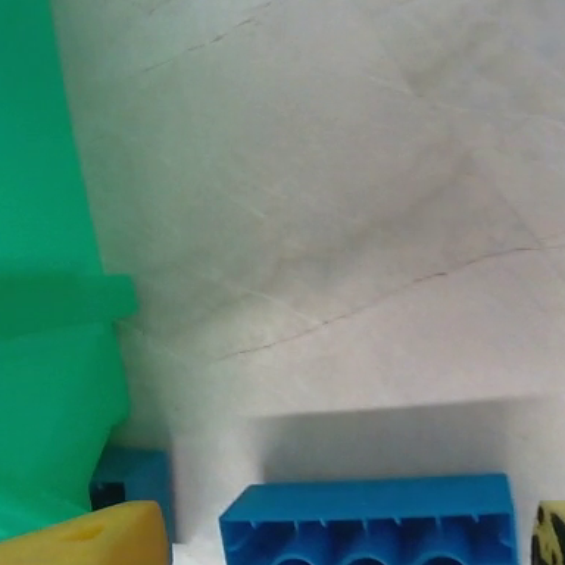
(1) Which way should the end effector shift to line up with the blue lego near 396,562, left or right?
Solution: right
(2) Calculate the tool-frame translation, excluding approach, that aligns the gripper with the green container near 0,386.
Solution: left 2.5 inches, up 0.6 inches
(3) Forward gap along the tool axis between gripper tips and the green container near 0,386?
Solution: about 0.8 inches
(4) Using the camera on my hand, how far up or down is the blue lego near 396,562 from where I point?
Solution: down 1.2 inches
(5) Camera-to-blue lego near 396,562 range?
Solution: about 4.8 inches
